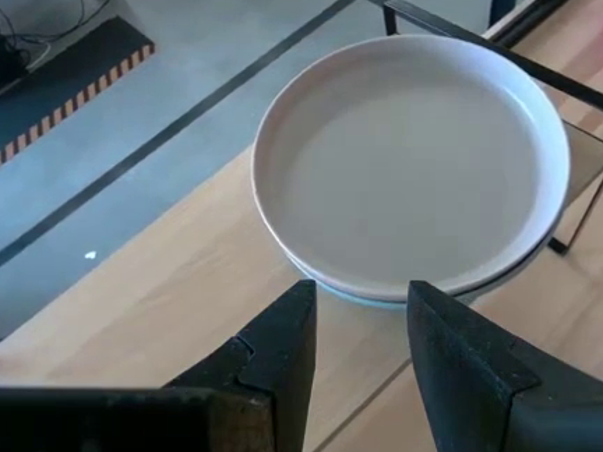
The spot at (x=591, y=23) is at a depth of 1.7 feet.
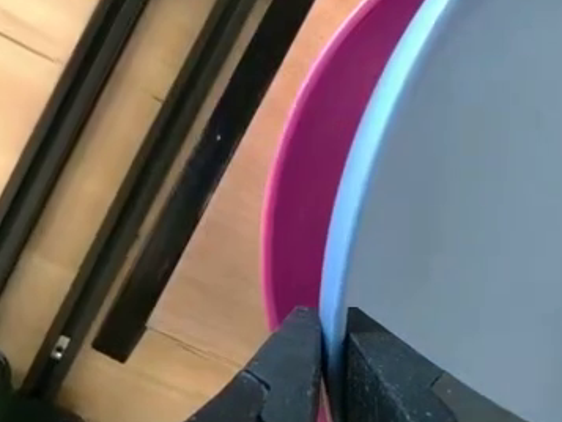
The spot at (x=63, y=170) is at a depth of 1.0 feet.
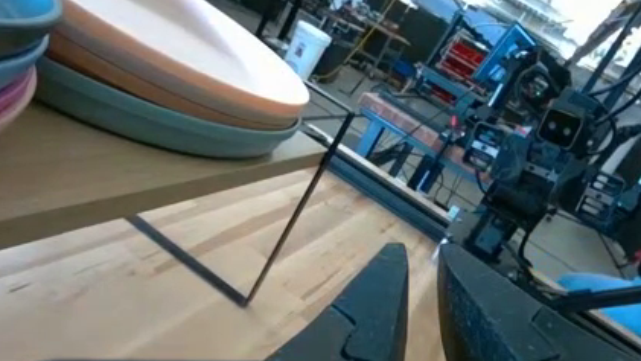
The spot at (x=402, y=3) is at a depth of 15.2 feet.
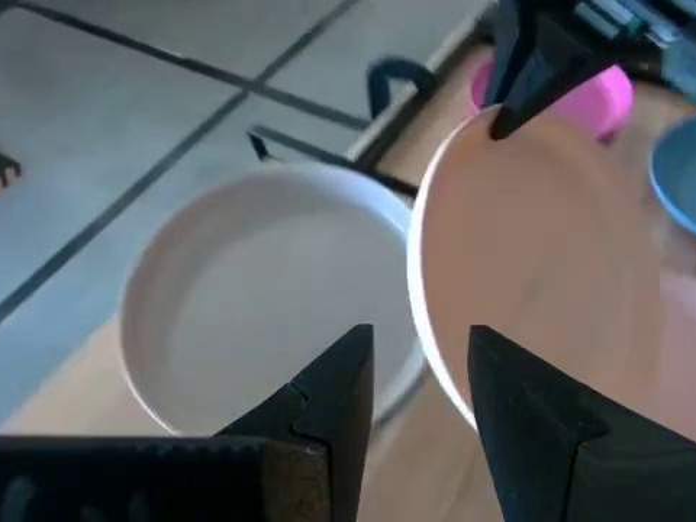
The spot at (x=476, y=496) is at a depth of 1.2 feet.
